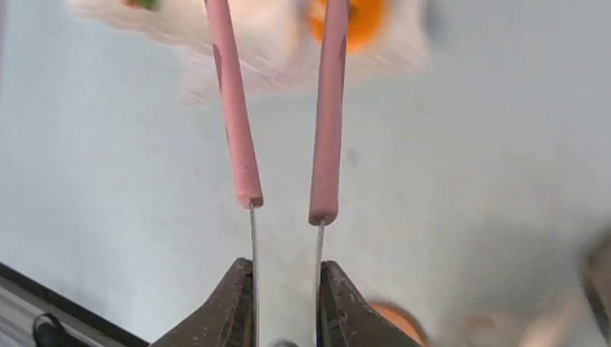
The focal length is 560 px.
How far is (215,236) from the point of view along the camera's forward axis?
0.57 metres

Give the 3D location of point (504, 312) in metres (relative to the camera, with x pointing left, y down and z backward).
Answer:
(-0.156, 0.109, -0.439)

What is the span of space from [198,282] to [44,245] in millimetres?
246

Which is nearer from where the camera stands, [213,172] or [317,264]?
[317,264]

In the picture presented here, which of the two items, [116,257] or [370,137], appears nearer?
[370,137]

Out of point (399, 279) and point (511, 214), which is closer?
point (511, 214)

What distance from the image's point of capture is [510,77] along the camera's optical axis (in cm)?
42.8

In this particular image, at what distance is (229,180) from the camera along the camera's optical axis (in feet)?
1.81

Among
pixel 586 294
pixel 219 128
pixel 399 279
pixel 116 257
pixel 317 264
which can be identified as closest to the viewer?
pixel 586 294

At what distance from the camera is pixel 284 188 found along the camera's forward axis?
525mm

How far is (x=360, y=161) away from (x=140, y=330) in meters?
0.33

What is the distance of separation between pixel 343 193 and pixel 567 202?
179 millimetres

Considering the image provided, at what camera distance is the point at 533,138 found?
0.42 metres

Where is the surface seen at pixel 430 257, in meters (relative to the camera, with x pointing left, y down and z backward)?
(-0.103, 0.070, -0.465)

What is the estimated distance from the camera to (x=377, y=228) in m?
0.48

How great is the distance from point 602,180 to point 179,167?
0.39m

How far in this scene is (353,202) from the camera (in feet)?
1.62

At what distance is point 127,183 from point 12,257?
0.24 metres

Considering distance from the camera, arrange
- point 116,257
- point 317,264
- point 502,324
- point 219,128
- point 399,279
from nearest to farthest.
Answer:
point 502,324, point 399,279, point 317,264, point 219,128, point 116,257

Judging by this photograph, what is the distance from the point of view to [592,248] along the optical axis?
0.41m

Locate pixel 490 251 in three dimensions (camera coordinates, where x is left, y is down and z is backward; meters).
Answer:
(-0.145, 0.061, -0.442)

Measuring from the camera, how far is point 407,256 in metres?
0.47
